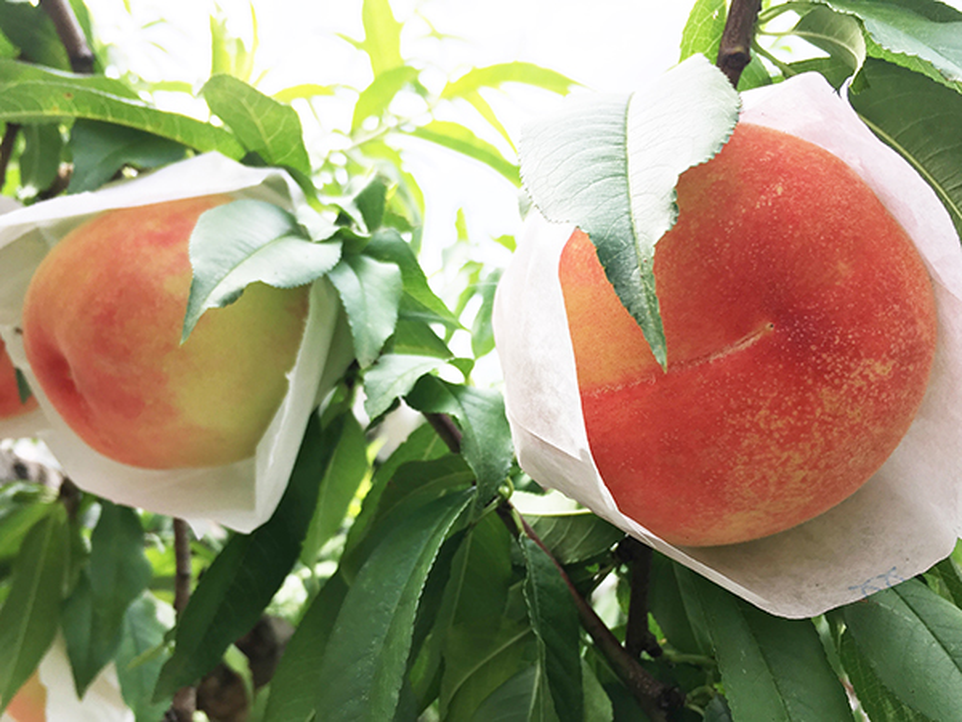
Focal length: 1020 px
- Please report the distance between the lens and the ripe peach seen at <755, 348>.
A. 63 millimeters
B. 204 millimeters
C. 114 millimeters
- B.
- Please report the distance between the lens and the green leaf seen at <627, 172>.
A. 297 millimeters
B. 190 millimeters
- B.
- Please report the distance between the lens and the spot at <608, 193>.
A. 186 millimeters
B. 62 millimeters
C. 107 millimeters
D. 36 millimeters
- A.
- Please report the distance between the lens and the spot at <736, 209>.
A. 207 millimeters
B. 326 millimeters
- A.
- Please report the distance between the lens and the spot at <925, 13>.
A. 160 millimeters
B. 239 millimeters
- B.
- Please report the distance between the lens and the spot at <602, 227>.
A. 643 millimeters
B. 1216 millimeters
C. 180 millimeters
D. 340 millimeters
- C.
